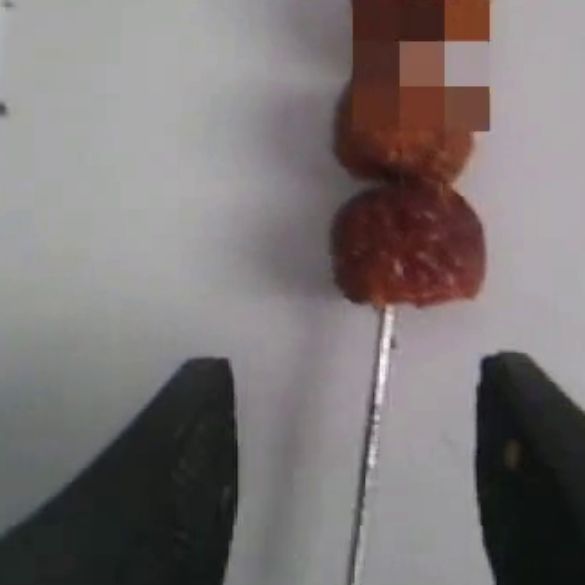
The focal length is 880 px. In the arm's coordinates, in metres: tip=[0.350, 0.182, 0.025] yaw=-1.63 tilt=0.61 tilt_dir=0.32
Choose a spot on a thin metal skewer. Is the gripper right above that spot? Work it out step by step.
Thin metal skewer: pixel (384, 344)
Where the gripper would land: (410, 407)
Error right in the image ≈ -0.005 m
Error up in the image ≈ 0.012 m
Image right, in the arm's axes = (cos(yaw), sin(yaw)) = (cos(-1.63), sin(-1.63)) = (-0.059, -0.998)
Image up, in the arm's axes = (-sin(yaw), cos(yaw)) = (0.998, -0.059)
Move = error right × image right + error up × image up = -0.005 × (-0.059, -0.998) + 0.012 × (0.998, -0.059) = (0.012, 0.004) m
Goal = tip + move = (0.350, 0.182) + (0.012, 0.004) = (0.362, 0.186) m
Distance to move = √(0.012² + 0.004²) = 0.013 m
Lined up (within 0.02 m)? 0.013 < 0.02, so yes
